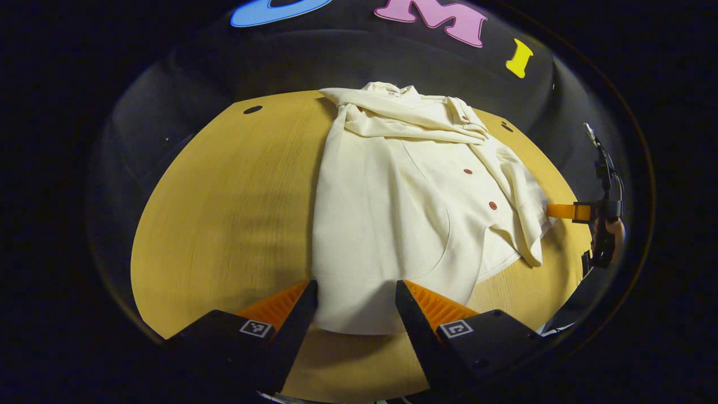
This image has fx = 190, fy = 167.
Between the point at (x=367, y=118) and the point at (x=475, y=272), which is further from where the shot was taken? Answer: point at (x=367, y=118)
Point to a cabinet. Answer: not in this picture
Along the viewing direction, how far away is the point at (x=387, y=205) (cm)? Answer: 20.0
